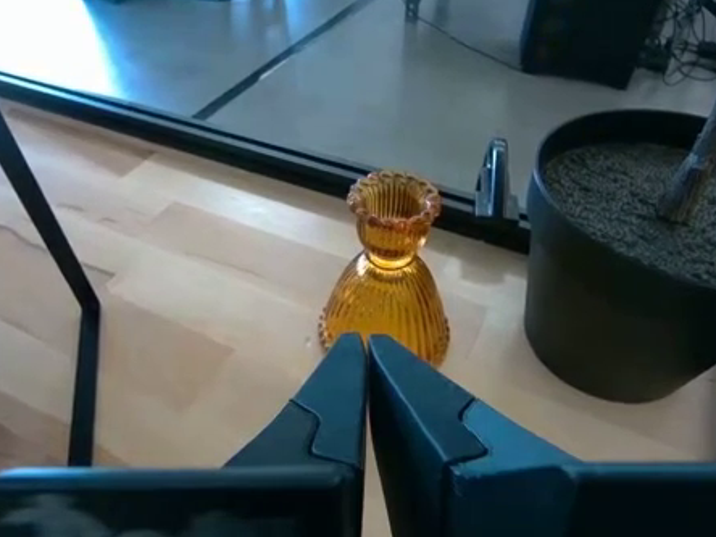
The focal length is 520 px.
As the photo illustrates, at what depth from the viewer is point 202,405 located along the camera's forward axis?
0.250m

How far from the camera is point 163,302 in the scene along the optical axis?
11.66 inches

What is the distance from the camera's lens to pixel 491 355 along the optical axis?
0.274 metres

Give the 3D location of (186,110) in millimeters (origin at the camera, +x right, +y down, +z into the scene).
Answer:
(-717, -659, 2150)

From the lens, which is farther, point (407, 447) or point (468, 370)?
point (468, 370)

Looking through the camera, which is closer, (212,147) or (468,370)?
(468,370)

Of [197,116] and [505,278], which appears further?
[197,116]

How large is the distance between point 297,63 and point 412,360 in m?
2.585

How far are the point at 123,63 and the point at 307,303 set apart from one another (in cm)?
264.7

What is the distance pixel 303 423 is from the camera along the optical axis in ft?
0.225

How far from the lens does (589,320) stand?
220 mm

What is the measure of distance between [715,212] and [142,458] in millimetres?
268

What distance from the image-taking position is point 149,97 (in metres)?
2.228

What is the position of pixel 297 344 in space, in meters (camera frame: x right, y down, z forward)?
(-0.032, 0.040, 0.277)

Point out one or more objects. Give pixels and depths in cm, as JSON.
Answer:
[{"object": "amber holder", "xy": [386, 276], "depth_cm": 24.3}]

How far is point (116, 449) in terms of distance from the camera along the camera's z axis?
0.233 metres

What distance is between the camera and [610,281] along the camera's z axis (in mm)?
197

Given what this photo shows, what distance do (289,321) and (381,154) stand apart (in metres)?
1.709
